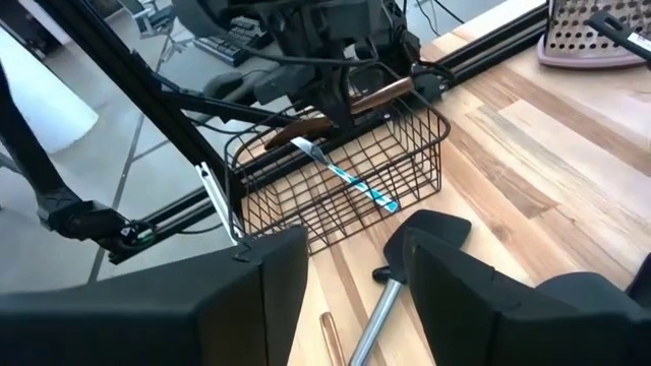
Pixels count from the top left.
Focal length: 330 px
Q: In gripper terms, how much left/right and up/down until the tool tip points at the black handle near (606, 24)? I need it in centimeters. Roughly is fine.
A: 27 centimetres right, then 9 centimetres up
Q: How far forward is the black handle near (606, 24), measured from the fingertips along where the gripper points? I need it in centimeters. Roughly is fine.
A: 27 centimetres
